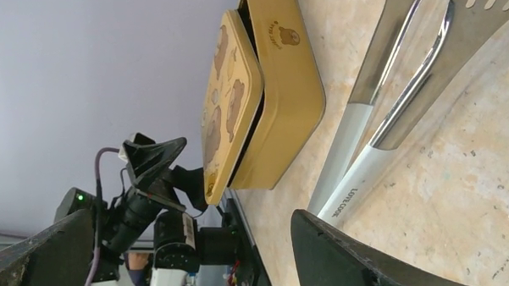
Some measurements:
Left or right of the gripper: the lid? right
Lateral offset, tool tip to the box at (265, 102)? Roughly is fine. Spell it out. right six centimetres
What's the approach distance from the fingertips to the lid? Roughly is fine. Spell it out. twenty-four centimetres
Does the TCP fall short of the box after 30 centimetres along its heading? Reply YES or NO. NO
